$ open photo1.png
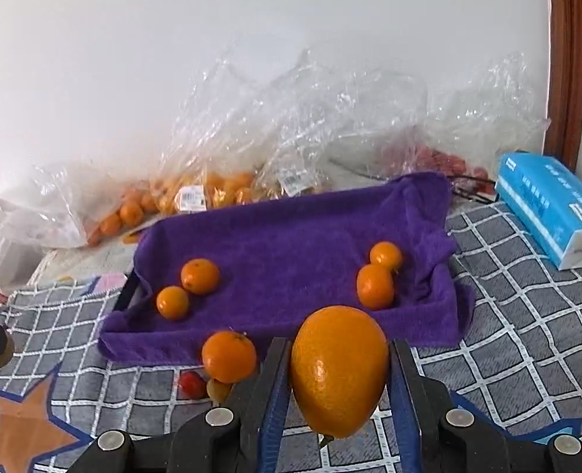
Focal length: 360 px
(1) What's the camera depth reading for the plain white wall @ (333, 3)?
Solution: Somewhere near 46.5 centimeters.
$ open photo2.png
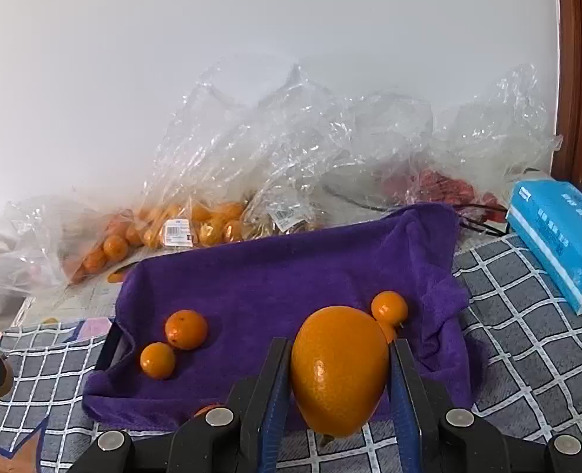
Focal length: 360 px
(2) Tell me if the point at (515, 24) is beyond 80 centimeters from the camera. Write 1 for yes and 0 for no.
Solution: 0
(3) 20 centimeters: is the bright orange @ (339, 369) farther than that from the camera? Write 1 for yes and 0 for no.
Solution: 0
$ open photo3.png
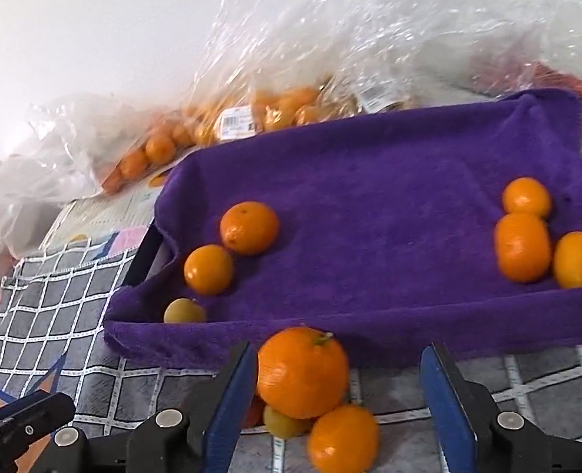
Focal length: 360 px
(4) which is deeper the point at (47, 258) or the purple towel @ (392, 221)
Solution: The point at (47, 258) sits farther back.
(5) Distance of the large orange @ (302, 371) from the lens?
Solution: Close to 14.3 centimeters.
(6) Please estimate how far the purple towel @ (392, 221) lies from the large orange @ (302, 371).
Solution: Around 14.0 centimeters.
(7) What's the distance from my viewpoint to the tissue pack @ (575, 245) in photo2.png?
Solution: Approximately 25.5 centimeters.
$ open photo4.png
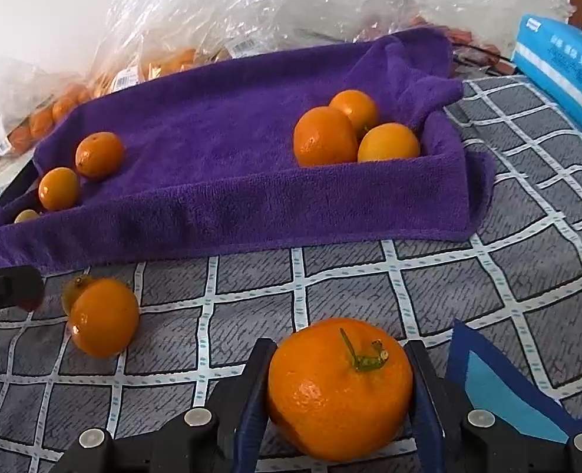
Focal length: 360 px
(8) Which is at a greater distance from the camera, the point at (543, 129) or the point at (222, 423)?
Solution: Looks like the point at (543, 129).
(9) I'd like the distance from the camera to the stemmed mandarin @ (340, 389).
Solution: Estimated at 8.4 centimeters.
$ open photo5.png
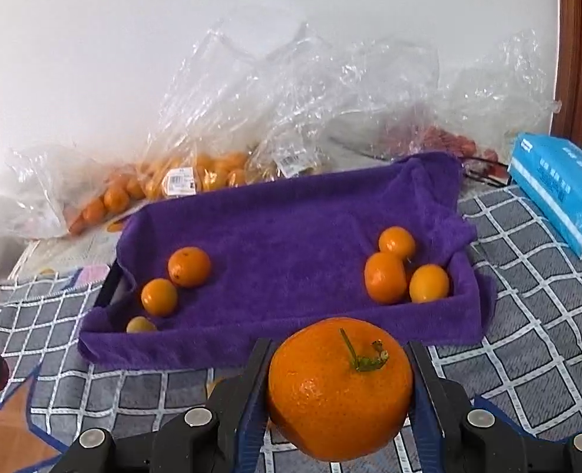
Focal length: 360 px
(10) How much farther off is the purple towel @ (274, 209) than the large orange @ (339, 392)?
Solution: It's 33.1 centimeters deeper.
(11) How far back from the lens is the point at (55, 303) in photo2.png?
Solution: The depth is 46.1 centimeters.
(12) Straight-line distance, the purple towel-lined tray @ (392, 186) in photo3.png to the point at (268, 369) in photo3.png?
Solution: Roughly 18.1 centimeters in a straight line.
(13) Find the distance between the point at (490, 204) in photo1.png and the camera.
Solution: I'd say 40.1 centimeters.
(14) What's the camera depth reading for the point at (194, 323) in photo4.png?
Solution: I'd say 15.2 centimeters.
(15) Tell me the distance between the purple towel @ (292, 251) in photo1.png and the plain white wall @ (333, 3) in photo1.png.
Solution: Roughly 37.6 centimeters.
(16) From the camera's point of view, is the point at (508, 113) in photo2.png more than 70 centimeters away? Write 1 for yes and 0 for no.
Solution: 0
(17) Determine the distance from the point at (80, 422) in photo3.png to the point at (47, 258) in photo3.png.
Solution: Close to 25.3 centimeters.
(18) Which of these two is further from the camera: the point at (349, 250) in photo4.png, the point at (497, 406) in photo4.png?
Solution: The farther one is the point at (349, 250) in photo4.png.
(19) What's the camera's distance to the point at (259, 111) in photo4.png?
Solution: Looks like 28.1 centimeters.
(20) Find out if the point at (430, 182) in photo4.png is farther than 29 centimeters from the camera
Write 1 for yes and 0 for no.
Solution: 0
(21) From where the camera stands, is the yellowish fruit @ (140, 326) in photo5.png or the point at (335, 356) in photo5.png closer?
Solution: The point at (335, 356) in photo5.png, it seems.
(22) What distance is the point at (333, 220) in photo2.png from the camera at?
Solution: About 43.8 centimeters.
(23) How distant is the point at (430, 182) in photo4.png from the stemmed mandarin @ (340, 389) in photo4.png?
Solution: 10.0 centimeters
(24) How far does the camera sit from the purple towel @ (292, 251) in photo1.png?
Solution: Looks like 41.2 centimeters.
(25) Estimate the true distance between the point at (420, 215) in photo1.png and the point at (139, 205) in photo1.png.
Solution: Roughly 43.7 centimeters.
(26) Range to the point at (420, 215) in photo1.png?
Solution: It's roughly 37.0 centimeters from the lens.
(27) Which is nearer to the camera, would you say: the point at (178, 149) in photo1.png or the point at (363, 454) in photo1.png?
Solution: The point at (363, 454) in photo1.png is in front.
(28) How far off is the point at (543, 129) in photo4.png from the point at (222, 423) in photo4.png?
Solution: Best guess: 25.6 centimeters.
